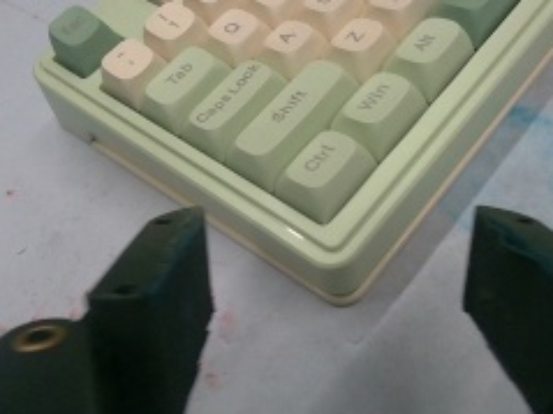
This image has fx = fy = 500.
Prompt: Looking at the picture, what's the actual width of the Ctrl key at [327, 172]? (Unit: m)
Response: 0.022 m

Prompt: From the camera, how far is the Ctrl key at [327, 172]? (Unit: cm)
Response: 12.5 cm

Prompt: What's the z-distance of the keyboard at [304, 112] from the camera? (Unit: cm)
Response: 13.5 cm

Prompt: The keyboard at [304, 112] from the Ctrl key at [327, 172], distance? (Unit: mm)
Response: 21 mm

